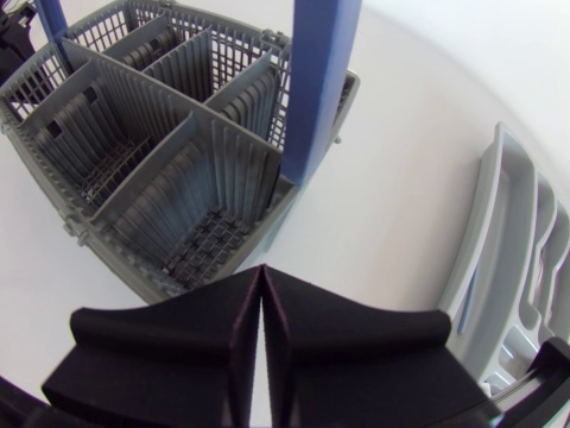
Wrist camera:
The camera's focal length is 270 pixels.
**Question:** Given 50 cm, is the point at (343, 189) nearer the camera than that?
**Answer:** Yes.

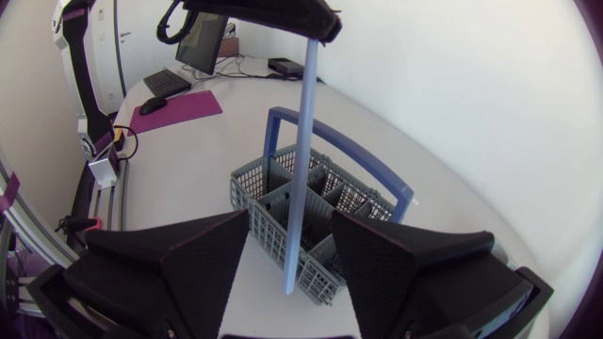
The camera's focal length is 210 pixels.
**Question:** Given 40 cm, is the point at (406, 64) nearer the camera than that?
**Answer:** No.

